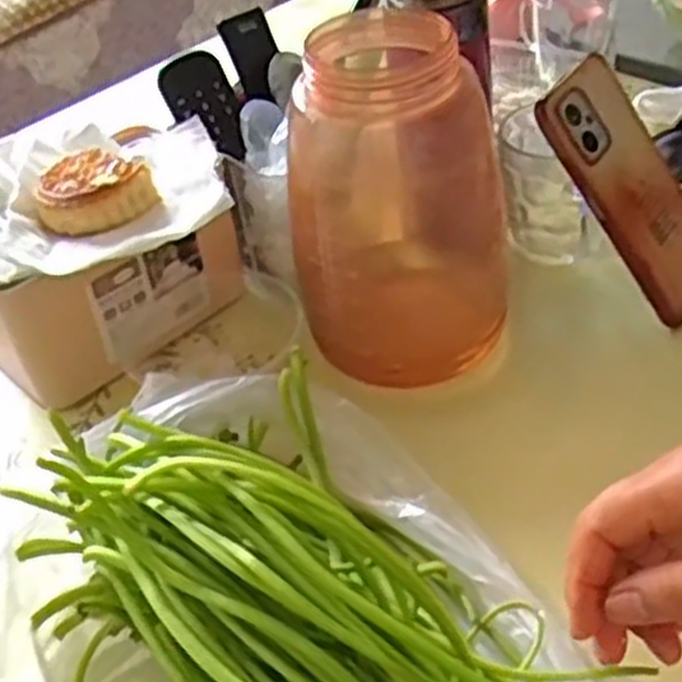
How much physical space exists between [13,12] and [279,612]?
1195 mm

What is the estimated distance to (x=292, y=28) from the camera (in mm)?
904

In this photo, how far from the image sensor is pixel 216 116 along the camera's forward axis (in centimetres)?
61.7

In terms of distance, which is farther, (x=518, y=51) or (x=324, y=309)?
(x=518, y=51)

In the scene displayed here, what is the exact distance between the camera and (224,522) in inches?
15.52

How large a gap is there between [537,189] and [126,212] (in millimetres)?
254

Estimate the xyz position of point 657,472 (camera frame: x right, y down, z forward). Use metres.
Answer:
(0.119, 0.049, 0.344)

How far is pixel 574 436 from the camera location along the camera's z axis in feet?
1.875

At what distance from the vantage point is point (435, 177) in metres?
0.473

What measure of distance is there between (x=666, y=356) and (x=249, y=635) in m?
0.321

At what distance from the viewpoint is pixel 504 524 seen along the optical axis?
1.896 ft

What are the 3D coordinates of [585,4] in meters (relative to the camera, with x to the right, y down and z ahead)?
(0.225, -0.309, 0.823)

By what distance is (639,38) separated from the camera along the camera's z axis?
2.645 feet

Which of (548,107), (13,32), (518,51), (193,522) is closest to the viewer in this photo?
(193,522)

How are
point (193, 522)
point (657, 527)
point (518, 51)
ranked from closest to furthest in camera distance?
point (657, 527) → point (193, 522) → point (518, 51)

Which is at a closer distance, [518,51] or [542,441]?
[542,441]

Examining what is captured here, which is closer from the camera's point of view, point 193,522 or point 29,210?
point 193,522

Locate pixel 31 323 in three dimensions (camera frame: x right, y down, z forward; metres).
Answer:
(-0.174, -0.010, 0.525)

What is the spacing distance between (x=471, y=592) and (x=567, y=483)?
168 millimetres

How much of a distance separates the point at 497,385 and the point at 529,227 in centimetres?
10.8

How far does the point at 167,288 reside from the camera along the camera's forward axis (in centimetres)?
59.6

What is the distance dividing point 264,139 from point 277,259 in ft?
0.254

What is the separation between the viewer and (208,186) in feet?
1.704
